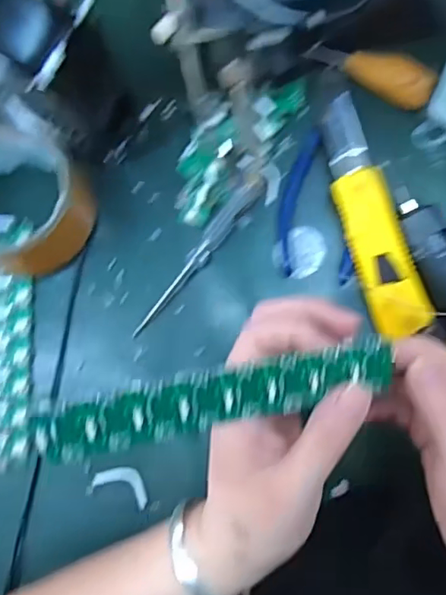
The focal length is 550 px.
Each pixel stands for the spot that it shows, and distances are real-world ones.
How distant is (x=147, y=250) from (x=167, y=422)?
0.551ft

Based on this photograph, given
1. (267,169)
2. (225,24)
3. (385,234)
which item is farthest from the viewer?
(267,169)

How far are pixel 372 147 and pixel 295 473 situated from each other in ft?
0.782

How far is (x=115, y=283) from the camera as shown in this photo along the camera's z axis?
0.391 m

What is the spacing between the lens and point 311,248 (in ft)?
1.240

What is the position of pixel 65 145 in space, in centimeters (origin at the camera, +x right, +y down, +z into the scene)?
(-10.2, -10.1, 37.5)

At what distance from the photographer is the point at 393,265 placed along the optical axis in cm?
34.8

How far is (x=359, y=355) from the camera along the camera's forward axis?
24.7cm

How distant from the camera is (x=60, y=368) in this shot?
1.276 ft

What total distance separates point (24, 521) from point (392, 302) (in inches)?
10.97

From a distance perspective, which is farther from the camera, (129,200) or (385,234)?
(129,200)

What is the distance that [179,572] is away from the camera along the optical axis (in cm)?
29.2

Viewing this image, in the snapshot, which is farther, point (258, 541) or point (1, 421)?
point (1, 421)

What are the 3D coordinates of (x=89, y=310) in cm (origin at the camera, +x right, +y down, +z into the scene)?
(-9.0, 0.8, 39.2)

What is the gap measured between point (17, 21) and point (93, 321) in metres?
0.186

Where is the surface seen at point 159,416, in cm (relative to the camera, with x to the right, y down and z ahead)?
(-2.7, 5.2, 24.9)

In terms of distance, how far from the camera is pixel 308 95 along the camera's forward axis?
37.7cm

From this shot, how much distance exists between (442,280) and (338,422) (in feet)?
0.487

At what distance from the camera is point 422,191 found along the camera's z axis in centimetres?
37.2

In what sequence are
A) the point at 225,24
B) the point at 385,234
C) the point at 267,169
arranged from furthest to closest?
the point at 267,169, the point at 385,234, the point at 225,24

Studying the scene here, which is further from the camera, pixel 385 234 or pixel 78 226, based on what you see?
pixel 78 226

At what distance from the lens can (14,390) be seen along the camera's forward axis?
1.262 feet

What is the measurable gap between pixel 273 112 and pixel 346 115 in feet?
0.170
